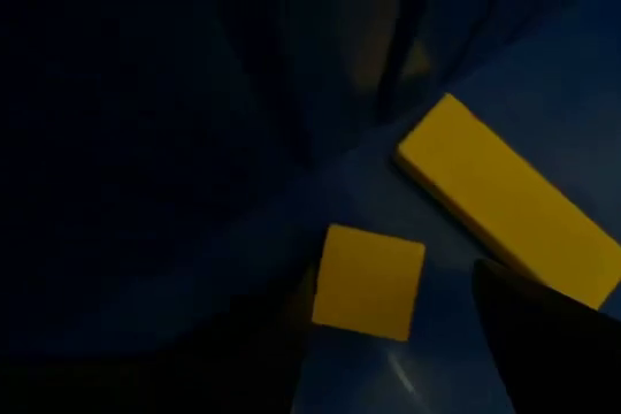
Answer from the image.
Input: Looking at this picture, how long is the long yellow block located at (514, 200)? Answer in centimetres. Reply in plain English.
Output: It's about 8.5 centimetres long.
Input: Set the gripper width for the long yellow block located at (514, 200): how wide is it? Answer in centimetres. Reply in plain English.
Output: Maybe 3.1 centimetres.
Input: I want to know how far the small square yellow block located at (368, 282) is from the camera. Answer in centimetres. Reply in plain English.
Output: The depth is 10.9 centimetres.
